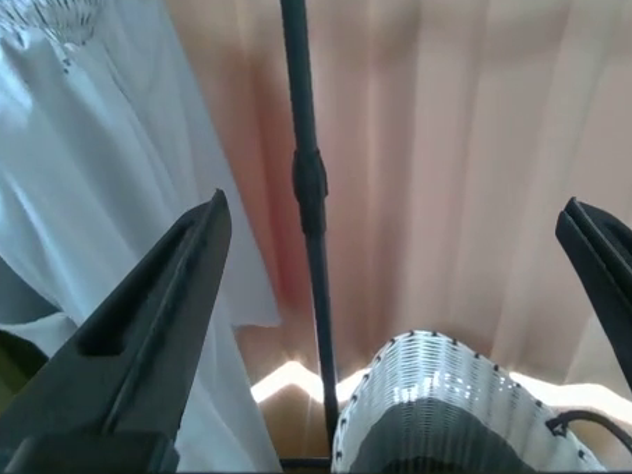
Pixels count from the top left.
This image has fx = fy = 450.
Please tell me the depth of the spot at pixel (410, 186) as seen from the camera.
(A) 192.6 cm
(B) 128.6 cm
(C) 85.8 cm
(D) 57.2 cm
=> (C) 85.8 cm
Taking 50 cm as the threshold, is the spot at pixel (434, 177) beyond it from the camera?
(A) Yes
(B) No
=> (A) Yes
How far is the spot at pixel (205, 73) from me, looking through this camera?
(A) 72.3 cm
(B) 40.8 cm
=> (A) 72.3 cm
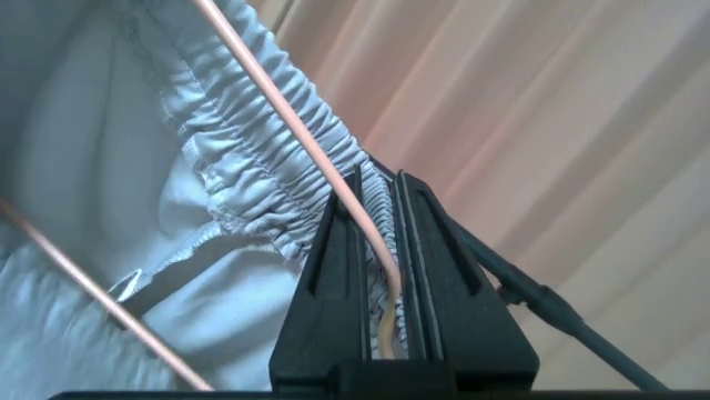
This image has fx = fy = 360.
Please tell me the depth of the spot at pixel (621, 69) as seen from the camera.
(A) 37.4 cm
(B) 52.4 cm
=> (B) 52.4 cm
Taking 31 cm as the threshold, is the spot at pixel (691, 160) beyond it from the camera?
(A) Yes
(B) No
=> (A) Yes
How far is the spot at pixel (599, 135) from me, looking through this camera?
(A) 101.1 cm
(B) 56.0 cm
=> (B) 56.0 cm
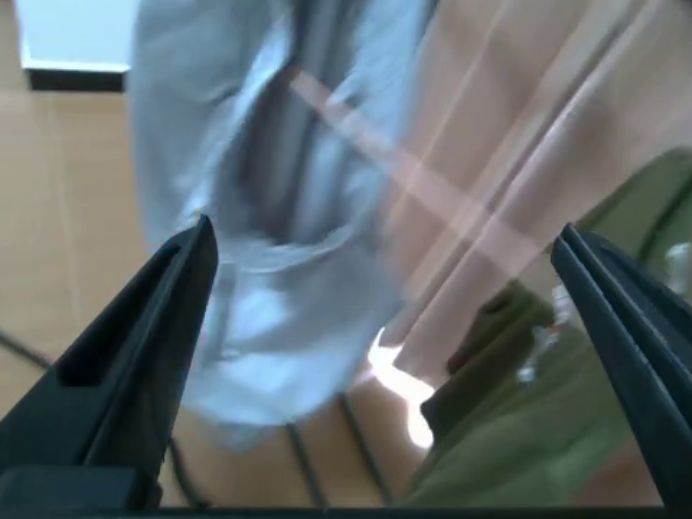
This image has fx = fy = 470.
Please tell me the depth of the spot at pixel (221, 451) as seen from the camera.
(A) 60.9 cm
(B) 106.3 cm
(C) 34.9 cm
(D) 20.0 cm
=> (B) 106.3 cm
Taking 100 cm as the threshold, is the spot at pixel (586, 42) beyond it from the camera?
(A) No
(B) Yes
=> (A) No
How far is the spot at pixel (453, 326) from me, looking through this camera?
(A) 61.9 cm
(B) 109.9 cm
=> (B) 109.9 cm
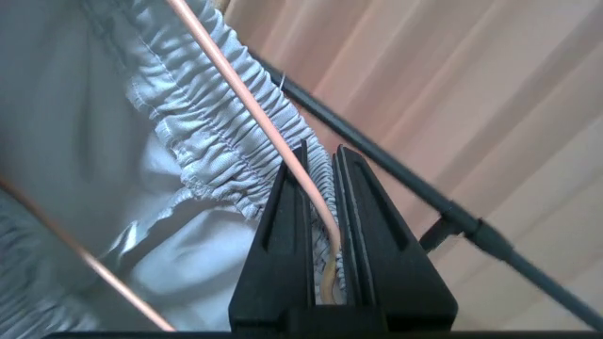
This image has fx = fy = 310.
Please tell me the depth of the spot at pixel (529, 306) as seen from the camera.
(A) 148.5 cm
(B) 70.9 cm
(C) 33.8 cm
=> (B) 70.9 cm
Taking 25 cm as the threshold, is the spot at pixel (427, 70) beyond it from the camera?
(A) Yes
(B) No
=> (A) Yes
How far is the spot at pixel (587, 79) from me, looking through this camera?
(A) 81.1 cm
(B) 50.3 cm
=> (B) 50.3 cm
